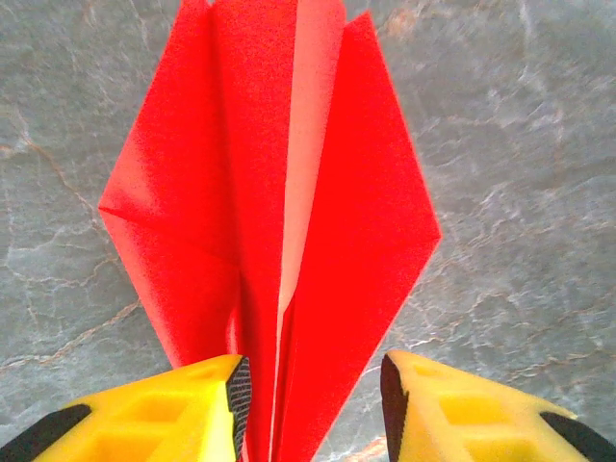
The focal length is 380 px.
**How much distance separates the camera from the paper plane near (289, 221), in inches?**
Roughly 5.1 inches from the viewpoint.

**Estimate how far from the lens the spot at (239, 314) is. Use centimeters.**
Its depth is about 13.1 centimeters.

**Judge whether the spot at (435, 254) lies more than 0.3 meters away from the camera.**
nope

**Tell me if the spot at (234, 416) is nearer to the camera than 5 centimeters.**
nope

